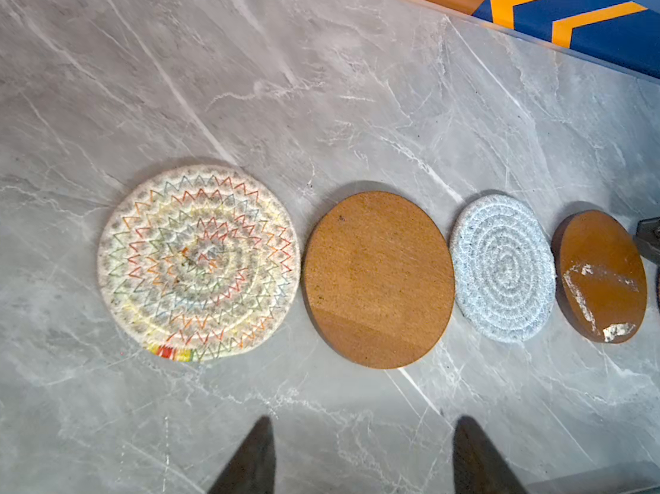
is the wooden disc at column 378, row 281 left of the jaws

Nope

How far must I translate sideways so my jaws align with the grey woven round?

Right 11.0 cm

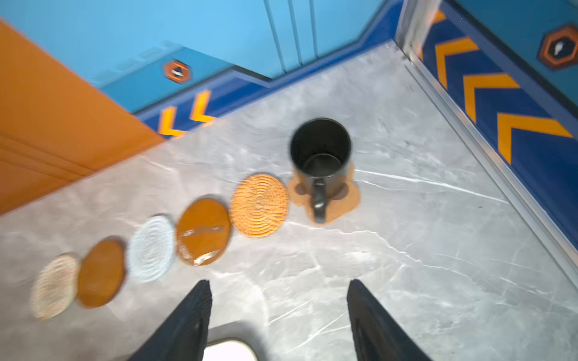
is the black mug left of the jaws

Nope

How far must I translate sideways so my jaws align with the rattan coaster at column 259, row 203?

Left 3.6 cm

